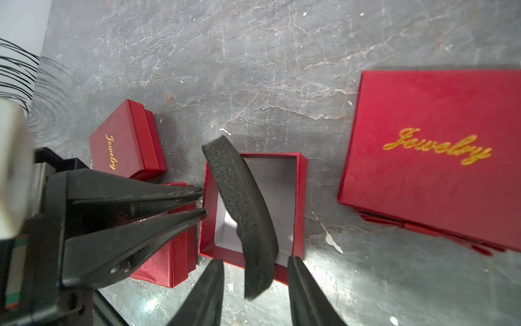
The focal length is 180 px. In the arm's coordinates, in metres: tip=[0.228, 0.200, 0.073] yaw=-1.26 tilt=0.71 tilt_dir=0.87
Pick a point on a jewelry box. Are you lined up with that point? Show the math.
Jewelry box: at (302, 203)
Spot straight below the gripper: (256, 266)
Gap right in the image ≈ 0.015 m
Gap up in the image ≈ 0.027 m
Image right, in the arm's axes = (cos(yaw), sin(yaw)) = (cos(-1.26), sin(-1.26)) = (0.306, -0.952)
Image up, in the arm's axes = (-sin(yaw), cos(yaw)) = (0.952, 0.306)
Move = gap right × image right + gap up × image up = 0.015 × (0.306, -0.952) + 0.027 × (0.952, 0.306) = (0.030, -0.006) m
Goal = tip + move = (0.228, 0.200) + (0.030, -0.006) = (0.258, 0.194) m
Distance to move = √(0.030² + (-0.006)²) = 0.031 m
Lined up (within 0.02 m)? 0.031 ≥ 0.02, so no
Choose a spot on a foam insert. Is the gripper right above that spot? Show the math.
Foam insert: at (242, 203)
Spot straight below the gripper: (256, 266)
Gap right in the image ≈ -0.004 m
Gap up in the image ≈ 0.030 m
Image right, in the arm's axes = (cos(yaw), sin(yaw)) = (cos(-1.26), sin(-1.26)) = (0.306, -0.952)
Image up, in the arm's axes = (-sin(yaw), cos(yaw)) = (0.952, 0.306)
Move = gap right × image right + gap up × image up = -0.004 × (0.306, -0.952) + 0.030 × (0.952, 0.306) = (0.027, 0.013) m
Goal = tip + move = (0.228, 0.200) + (0.027, 0.013) = (0.255, 0.213) m
Distance to move = √(0.027² + 0.013²) = 0.030 m
Lined up (within 0.02 m)? 0.030 ≥ 0.02, so no
